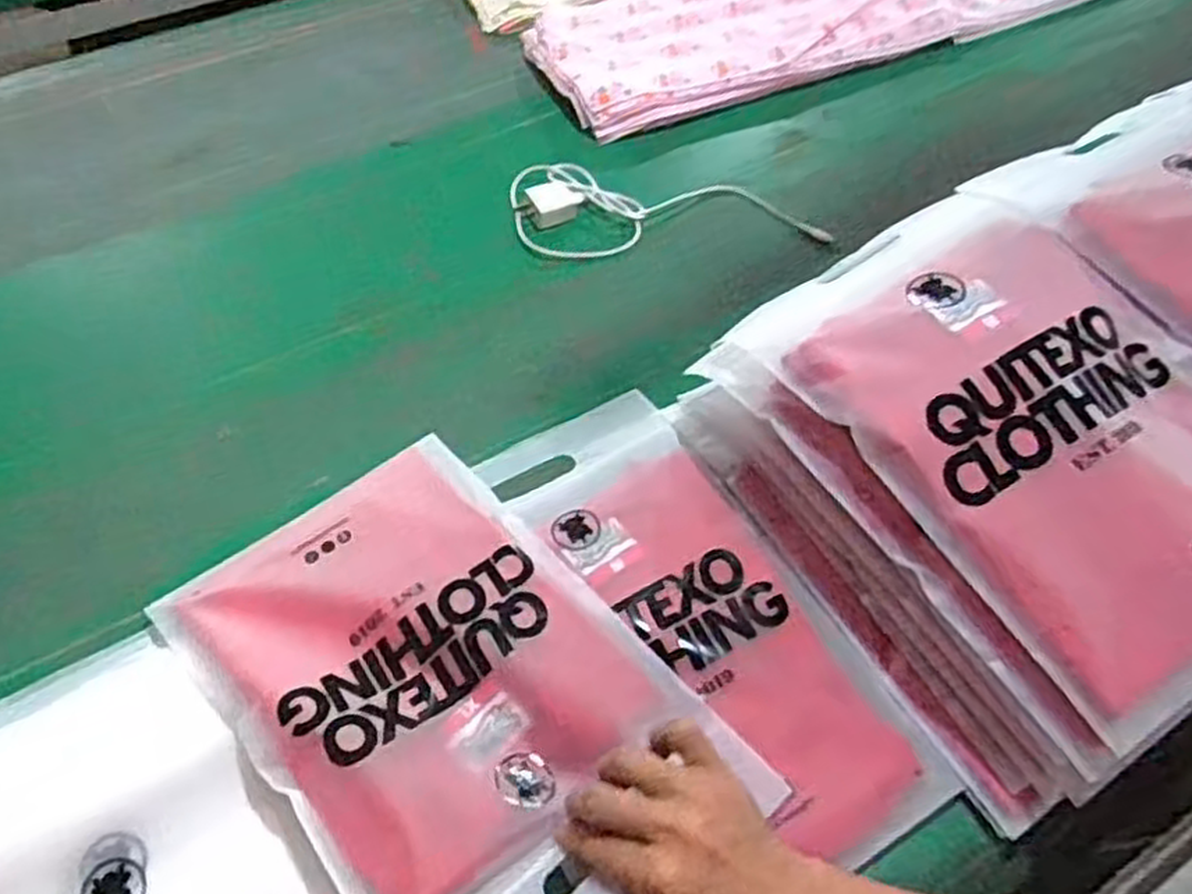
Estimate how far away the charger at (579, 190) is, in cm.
87.1
